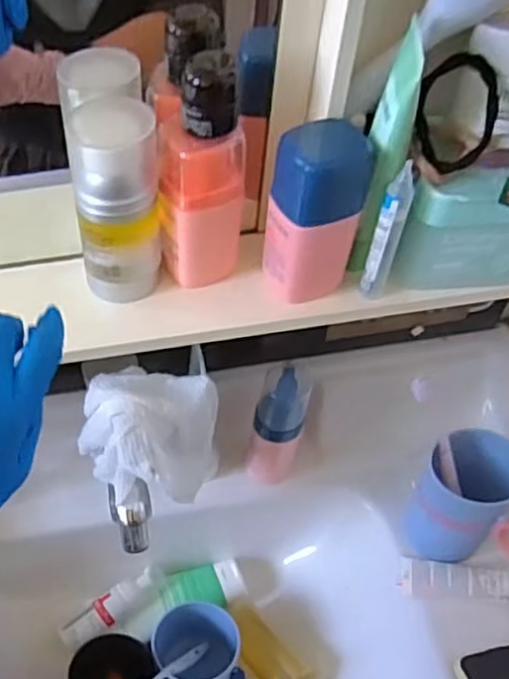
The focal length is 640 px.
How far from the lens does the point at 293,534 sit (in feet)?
2.274

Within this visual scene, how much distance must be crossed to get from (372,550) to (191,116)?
1.388 ft

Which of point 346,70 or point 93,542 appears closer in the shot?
point 346,70

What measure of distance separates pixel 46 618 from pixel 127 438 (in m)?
0.270

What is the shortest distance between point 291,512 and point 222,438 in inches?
5.00

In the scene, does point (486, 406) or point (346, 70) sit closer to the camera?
point (346, 70)

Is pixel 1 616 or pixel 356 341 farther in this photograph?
pixel 356 341

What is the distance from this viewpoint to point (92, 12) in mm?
894

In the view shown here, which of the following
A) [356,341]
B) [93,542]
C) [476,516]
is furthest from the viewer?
[356,341]

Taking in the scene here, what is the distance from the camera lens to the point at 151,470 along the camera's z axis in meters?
0.465

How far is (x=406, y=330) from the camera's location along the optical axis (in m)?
0.698

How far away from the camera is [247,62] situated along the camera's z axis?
21.32 inches

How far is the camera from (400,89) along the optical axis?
44.6cm

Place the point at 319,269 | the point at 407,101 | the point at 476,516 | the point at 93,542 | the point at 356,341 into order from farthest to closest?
the point at 356,341 → the point at 93,542 → the point at 476,516 → the point at 319,269 → the point at 407,101

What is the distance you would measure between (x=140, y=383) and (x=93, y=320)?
0.060 meters

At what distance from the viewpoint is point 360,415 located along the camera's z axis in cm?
68.4

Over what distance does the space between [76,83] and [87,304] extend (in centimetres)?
14.2

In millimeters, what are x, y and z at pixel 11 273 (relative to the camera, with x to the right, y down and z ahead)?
(-194, -48, 512)

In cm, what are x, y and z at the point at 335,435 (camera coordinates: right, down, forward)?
(7.9, 10.7, 68.7)

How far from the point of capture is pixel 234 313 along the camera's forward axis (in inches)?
20.76

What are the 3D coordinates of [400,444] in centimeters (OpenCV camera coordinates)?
(13.9, 11.3, 66.7)

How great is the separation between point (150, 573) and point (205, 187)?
1.320ft

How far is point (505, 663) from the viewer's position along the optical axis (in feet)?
2.077
